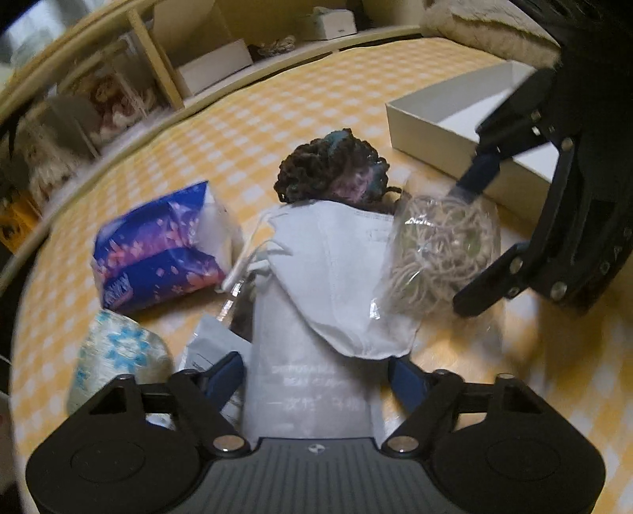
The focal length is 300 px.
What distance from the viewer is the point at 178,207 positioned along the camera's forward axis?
7.70 inches

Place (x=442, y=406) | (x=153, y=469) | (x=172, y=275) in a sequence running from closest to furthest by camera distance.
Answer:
1. (x=153, y=469)
2. (x=442, y=406)
3. (x=172, y=275)

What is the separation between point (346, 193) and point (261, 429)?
178 mm

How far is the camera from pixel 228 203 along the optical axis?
272 millimetres

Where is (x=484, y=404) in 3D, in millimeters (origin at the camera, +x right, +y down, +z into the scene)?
(57, 40, 82)

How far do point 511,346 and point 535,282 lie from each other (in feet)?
0.216

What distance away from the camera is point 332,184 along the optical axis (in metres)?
0.218

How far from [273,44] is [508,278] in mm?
724

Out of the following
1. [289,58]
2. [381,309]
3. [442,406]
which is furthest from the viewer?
[289,58]

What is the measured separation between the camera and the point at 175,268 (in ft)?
0.619

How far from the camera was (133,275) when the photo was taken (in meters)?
0.189

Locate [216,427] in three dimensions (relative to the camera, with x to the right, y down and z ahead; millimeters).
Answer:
(-25, 35, 64)

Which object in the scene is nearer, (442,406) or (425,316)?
(442,406)

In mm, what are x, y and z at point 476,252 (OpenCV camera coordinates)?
(92, -19, 151)

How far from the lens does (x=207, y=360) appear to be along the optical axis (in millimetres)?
141

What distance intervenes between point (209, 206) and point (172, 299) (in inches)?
3.11

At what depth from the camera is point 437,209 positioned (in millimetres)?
163

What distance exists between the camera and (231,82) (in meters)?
0.459

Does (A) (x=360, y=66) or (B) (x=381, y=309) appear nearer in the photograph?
(B) (x=381, y=309)

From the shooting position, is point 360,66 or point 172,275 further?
point 360,66

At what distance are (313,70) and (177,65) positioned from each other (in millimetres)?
298

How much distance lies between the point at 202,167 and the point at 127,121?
313 mm

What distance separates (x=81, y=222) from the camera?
0.341m
